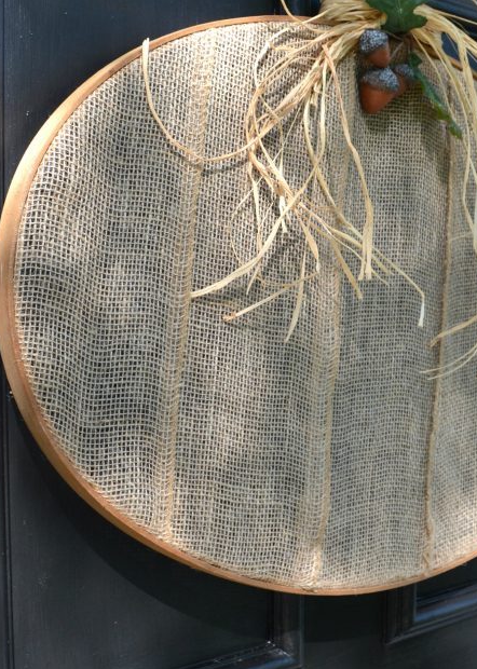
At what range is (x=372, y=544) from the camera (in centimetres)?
65

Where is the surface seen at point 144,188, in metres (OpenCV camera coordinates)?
(-0.06, -0.10, 0.54)

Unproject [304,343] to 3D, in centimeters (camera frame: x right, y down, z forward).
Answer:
(5, 1, 60)

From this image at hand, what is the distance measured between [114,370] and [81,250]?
8cm

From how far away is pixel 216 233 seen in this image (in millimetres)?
568

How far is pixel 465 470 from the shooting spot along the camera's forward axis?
0.70 m

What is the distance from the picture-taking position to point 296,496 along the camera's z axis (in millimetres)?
607

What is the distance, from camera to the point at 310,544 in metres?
0.62

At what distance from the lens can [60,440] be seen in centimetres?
52

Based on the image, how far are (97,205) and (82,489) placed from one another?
18cm

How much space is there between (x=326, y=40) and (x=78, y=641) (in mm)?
479

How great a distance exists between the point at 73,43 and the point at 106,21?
0.03 m

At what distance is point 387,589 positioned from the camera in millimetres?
692

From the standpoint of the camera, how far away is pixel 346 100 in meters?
0.61

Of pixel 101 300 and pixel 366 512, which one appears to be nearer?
pixel 101 300

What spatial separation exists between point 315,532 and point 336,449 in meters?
0.06

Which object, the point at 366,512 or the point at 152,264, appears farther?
the point at 366,512

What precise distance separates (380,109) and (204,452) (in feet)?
0.97

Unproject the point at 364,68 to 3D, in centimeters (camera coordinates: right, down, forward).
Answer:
(10, -20, 61)

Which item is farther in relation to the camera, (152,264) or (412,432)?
(412,432)

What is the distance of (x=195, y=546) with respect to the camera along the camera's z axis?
57 cm
